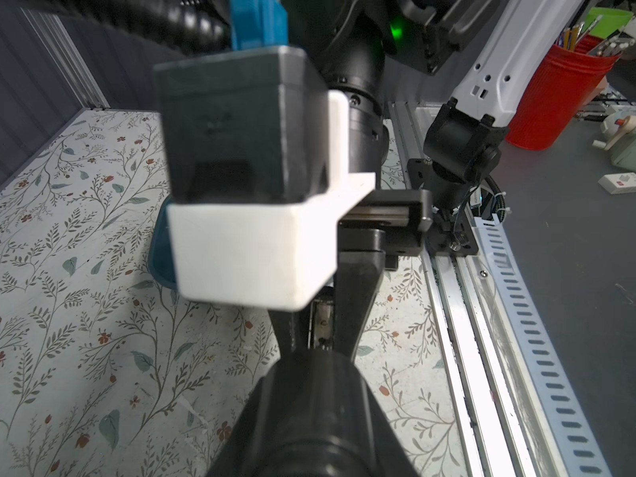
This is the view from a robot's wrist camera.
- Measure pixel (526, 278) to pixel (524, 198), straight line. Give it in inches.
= 6.2
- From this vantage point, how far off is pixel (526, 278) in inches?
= 14.8
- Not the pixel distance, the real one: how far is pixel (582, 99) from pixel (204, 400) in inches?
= 28.2
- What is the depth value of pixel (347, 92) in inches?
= 5.7
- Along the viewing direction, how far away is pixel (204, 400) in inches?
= 11.0
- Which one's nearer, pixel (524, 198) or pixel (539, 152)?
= pixel (524, 198)
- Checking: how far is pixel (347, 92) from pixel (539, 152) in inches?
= 22.9
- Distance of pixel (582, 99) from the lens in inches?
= 18.6
